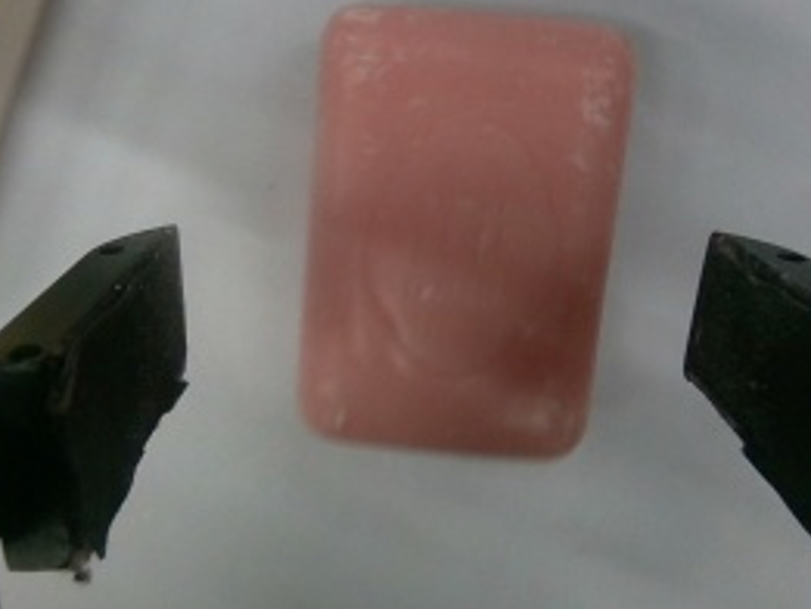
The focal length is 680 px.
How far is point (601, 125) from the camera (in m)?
0.108
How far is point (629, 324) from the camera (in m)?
0.144
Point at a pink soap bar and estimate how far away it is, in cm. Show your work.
Position in the image: (473, 100)
Edges: (447, 450), (482, 13)
Size in pixels = √((482 - 447)² + (450 - 13)²) = 438 px
True size ≈ 7.4 cm
Distance = focal length · true size / size in pixels = 680 · 7.4 / 438 = 11.5 cm
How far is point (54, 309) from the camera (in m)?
0.075
